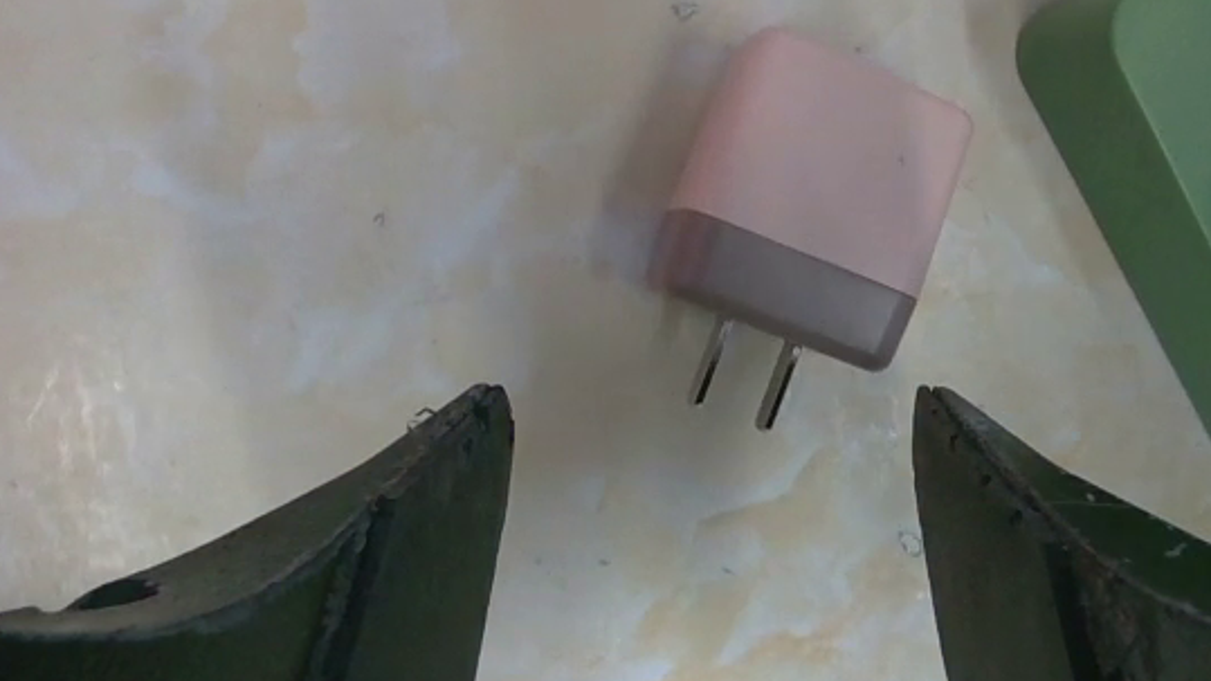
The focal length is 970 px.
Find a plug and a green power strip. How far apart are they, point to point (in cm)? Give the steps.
Plug: at (809, 203), depth ≈ 15.2 cm
Green power strip: at (1207, 28), depth ≈ 15.9 cm
Gap in the image plane ≈ 7.3 cm
Depth gap = 15.9 - 15.2 = 0.7 cm
Straight-line distance = √(gap in the image plane² + depth gap²) = √(7.3² + 0.7²) = 7.3 cm
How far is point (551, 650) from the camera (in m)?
0.18
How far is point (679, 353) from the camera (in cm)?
17.7
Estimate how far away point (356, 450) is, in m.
0.17
